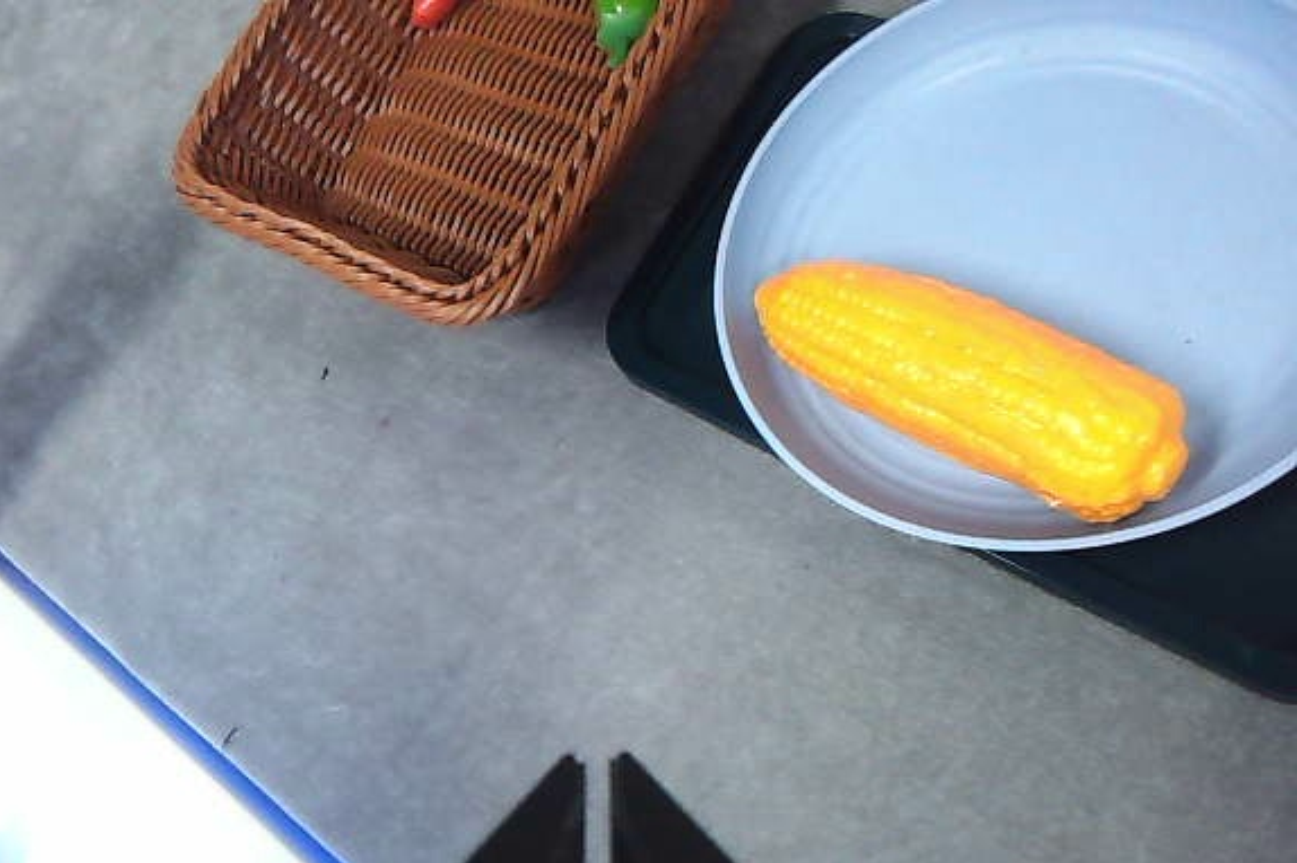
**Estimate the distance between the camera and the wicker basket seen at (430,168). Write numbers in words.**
Forty-five centimetres.

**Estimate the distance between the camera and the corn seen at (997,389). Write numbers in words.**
Twenty-nine centimetres.

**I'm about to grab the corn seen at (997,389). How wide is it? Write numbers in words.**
Five centimetres.

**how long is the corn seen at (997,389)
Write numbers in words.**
Fourteen centimetres.

